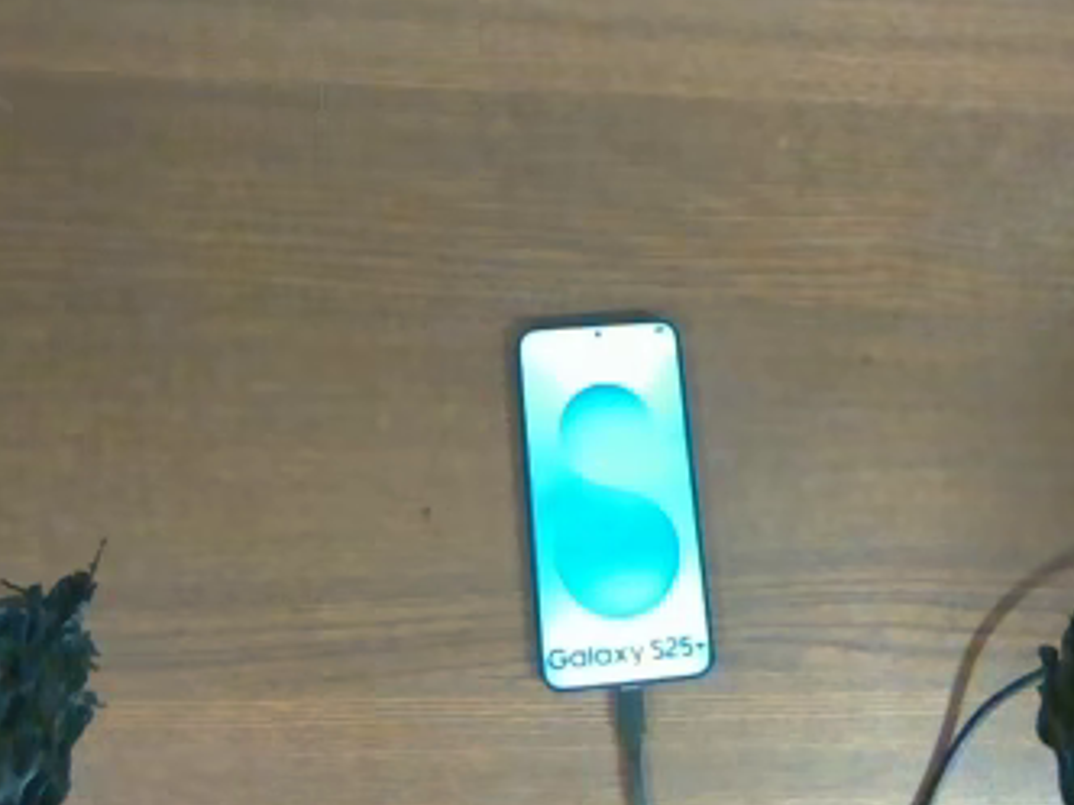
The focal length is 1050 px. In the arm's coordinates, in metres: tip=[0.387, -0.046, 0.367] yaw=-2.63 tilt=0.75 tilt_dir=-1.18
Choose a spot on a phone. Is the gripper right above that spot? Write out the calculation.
Phone: at (622, 599)
Where the gripper would land: (479, 612)
Offset right in the image ≈ 0.062 m
Offset up in the image ≈ 0.006 m
Image right, in the arm's axes = (cos(yaw), sin(yaw)) = (cos(-2.63), sin(-2.63)) = (-0.872, -0.490)
Image up, in the arm's axes = (-sin(yaw), cos(yaw)) = (0.490, -0.872)
Move = offset right * image right + offset up * image up = 0.062 * (-0.872, -0.490) + 0.006 * (0.490, -0.872) = (-0.051, -0.036) m
New position = tip + move = (0.387, -0.046) + (-0.051, -0.036) = (0.336, -0.082) m
Length of the move = sqrt((-0.051)^2 + (-0.036)^2) = 0.062 m
Lined up (within 0.02 m)? 0.062 >= 0.02, so no
